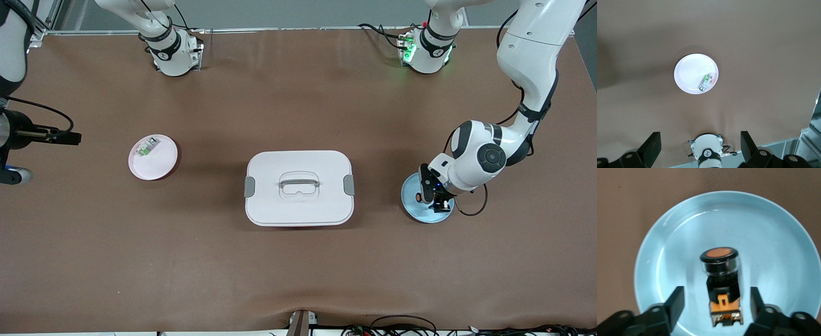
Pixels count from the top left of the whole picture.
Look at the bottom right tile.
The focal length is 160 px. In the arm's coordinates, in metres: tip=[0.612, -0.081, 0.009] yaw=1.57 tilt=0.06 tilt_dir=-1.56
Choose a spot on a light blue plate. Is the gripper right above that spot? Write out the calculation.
Light blue plate: pixel (770, 241)
Where the gripper would land: (716, 299)
Error right in the picture ~ 0.056 m
Error up in the picture ~ 0.058 m
Picture right, in the arm's axes = (cos(yaw), sin(yaw)) = (cos(1.57), sin(1.57)) = (0.001, 1.000)
Picture up, in the arm's axes = (-sin(yaw), cos(yaw)) = (-1.000, 0.001)
Move = error right * picture right + error up * picture up = 0.056 * (0.001, 1.000) + 0.058 * (-1.000, 0.001) = (-0.058, 0.056) m
Target = tip + move = (0.612, -0.081) + (-0.058, 0.056) = (0.554, -0.025) m
Length of the move = sqrt((-0.058)**2 + 0.056**2) = 0.081 m
Lined up (within 0.02 m)? 0.081 >= 0.02, so no
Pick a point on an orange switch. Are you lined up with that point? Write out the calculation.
Orange switch: pixel (721, 276)
Where the gripper would land: (716, 299)
Error right in the picture ~ 0.008 m
Error up in the picture ~ 0.033 m
Picture right, in the arm's axes = (cos(yaw), sin(yaw)) = (cos(1.57), sin(1.57)) = (0.001, 1.000)
Picture up, in the arm's axes = (-sin(yaw), cos(yaw)) = (-1.000, 0.001)
Move = error right * picture right + error up * picture up = 0.008 * (0.001, 1.000) + 0.033 * (-1.000, 0.001) = (-0.033, 0.008) m
Target = tip + move = (0.612, -0.081) + (-0.033, 0.008) = (0.579, -0.073) m
Length of the move = sqrt((-0.033)**2 + 0.008**2) = 0.034 m
Lined up (within 0.02 m)? 0.034 >= 0.02, so no
